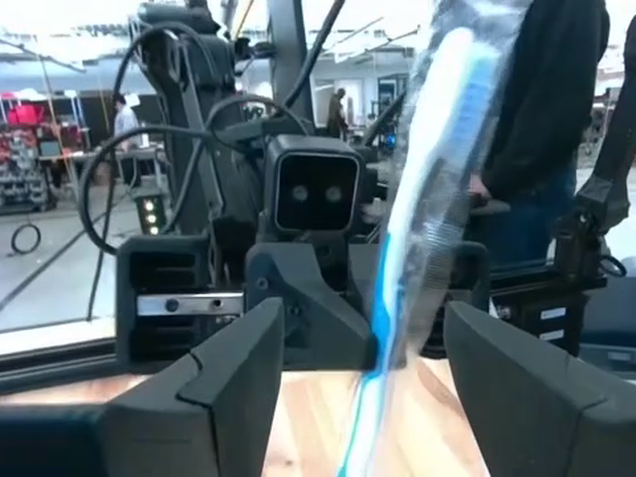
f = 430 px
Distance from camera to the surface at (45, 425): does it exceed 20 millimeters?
yes

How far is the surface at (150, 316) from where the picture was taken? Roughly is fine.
approximately 206 millimeters

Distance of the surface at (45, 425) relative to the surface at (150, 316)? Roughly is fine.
approximately 182 millimeters

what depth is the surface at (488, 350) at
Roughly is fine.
approximately 82 millimeters

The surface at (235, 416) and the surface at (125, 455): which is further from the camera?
the surface at (235, 416)

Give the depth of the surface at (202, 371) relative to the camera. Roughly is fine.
approximately 68 millimeters

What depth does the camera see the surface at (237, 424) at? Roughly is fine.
approximately 70 millimeters

